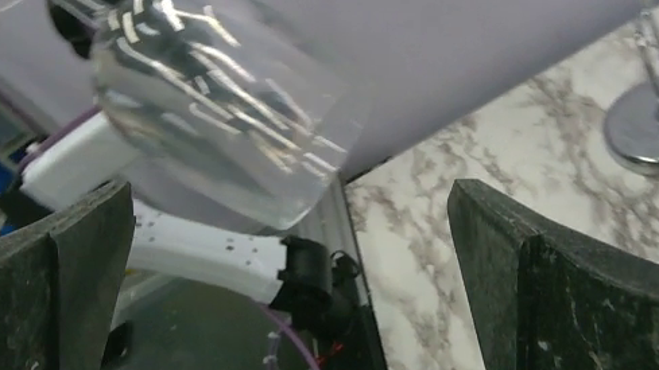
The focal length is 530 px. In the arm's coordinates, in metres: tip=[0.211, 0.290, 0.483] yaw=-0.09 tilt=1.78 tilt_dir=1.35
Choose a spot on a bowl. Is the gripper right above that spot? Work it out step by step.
Bowl: pixel (220, 97)
Going straight down, the gripper lands: below the picture
Gap right in the picture ~ -0.012 m
Gap up in the picture ~ 0.025 m
Picture right, in the arm's axes = (cos(yaw), sin(yaw)) = (cos(-0.09), sin(-0.09)) = (0.996, -0.090)
Picture up, in the arm's axes = (-sin(yaw), cos(yaw)) = (0.090, 0.996)
Move = gap right * picture right + gap up * picture up = -0.012 * (0.996, -0.090) + 0.025 * (0.090, 0.996) = (-0.010, 0.026) m
New position = tip + move = (0.211, 0.290) + (-0.010, 0.026) = (0.201, 0.316) m
Distance to move = sqrt((-0.010)**2 + 0.026**2) = 0.028 m
Lined up (within 0.02 m)? 0.028 >= 0.02, so no
